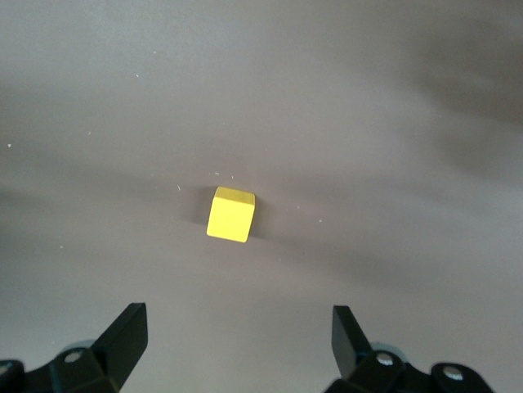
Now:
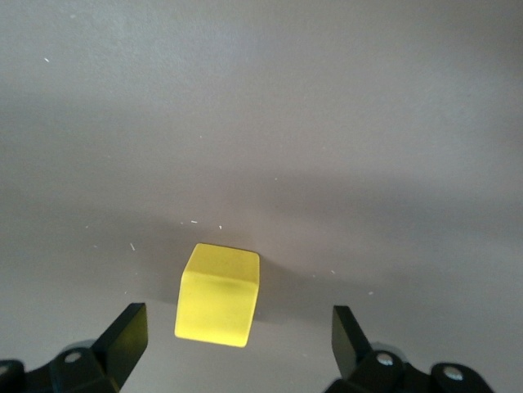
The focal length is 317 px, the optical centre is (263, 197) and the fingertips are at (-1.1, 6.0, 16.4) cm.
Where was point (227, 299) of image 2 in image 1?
[236, 213]
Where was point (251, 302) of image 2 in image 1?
[250, 215]
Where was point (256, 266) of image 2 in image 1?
[253, 199]
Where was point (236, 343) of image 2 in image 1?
[240, 239]
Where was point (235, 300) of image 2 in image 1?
[241, 214]
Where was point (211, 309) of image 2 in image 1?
[227, 219]
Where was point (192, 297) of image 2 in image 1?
[217, 211]
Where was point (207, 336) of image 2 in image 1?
[224, 235]
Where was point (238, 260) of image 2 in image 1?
[242, 195]
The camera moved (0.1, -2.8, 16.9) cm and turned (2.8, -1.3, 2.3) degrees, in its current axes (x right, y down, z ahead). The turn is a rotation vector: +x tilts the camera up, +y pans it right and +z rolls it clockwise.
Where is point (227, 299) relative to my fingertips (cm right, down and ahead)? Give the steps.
Same point in image 1: (236, 213)
Lens distortion: small
Without the rotation = (236, 213) rotated by (-2.8, 1.3, -2.3) degrees = (244, 229)
Shift in y = 229 - 299 = -70 px
Pixels from centre = 229 - 197 = 32 px
Depth = (focal length * move down - pixels from centre * move ahead) / shift = (317 * (-2.8) - 32 * 16.9) / (-70) = (-887.6 - 540.8) / (-70) = -1428.4 / (-70) = 20.4 cm
Right of the camera = (x - centre x) * depth / focal length = (227 - 263) * 20.4 / 317 = -2.3 cm
Down from the camera = (y - centre y) * depth / focal length = (299 - 197) * 20.4 / 317 = 6.6 cm
Offset = (right, down, depth) - fingertips = (-2.3, 6.6, 20.4) - (-1.1, 6.0, 16.4) = (-1.2, 0.6, 4.0) cm
Between the fingers? no
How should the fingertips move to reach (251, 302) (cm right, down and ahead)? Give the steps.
Same point in image 1: (250, 215)
Lens distortion: small
Without the rotation = (250, 215) rotated by (-2.8, 1.3, -2.3) degrees = (258, 231)
Shift in y = 231 - 302 = -71 px
Pixels from centre = 231 - 197 = 34 px
Depth = (focal length * move down - pixels from centre * move ahead) / shift = (317 * (-2.8) - 34 * 16.9) / (-71) = (-887.6 - 574.6) / (-71) = -1462.2 / (-71) = 20.6 cm
Right of the camera = (x - centre x) * depth / focal length = (251 - 263) * 20.6 / 317 = -0.8 cm
Down from the camera = (y - centre y) * depth / focal length = (302 - 197) * 20.6 / 317 = 6.8 cm
Offset = (right, down, depth) - fingertips = (-0.8, 6.8, 20.6) - (-1.1, 6.0, 16.4) = (0.3, 0.8, 4.2) cm
Between the fingers? no
